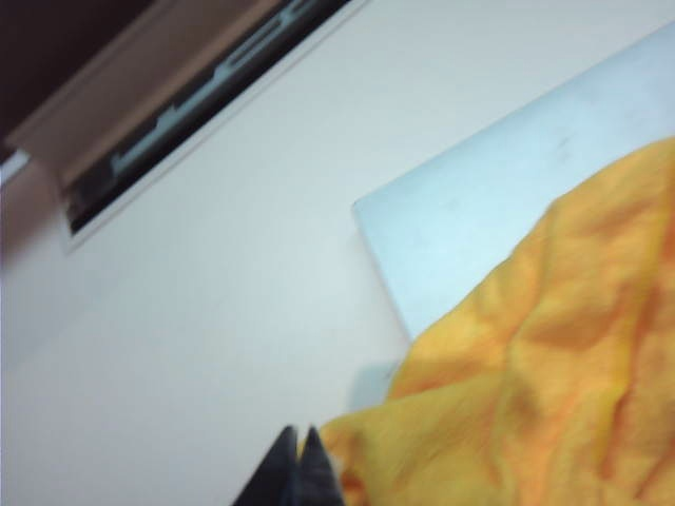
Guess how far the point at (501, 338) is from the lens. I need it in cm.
21
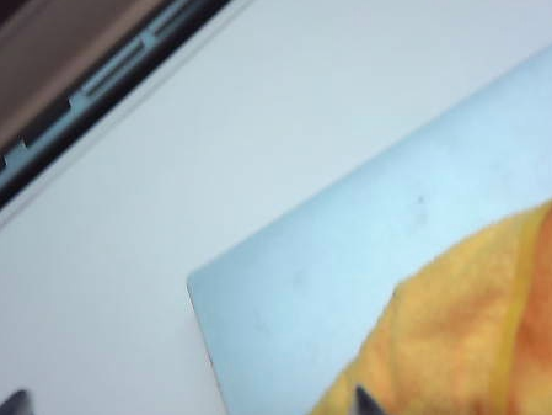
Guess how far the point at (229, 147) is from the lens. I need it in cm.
35
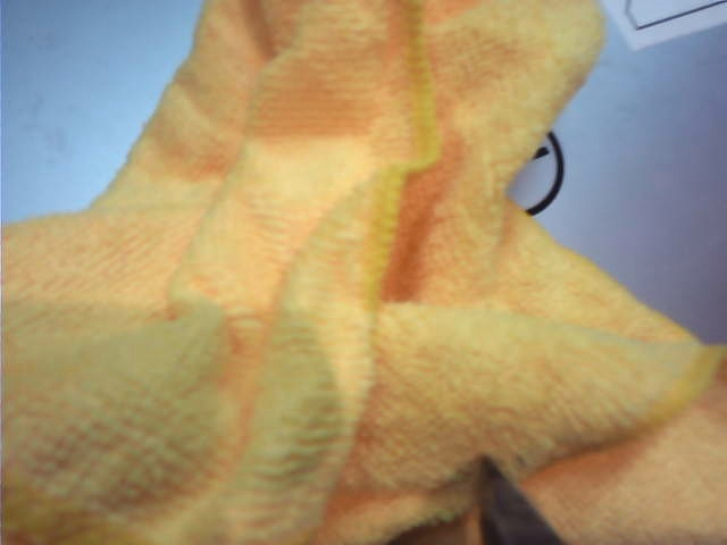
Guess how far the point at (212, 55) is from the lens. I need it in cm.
13
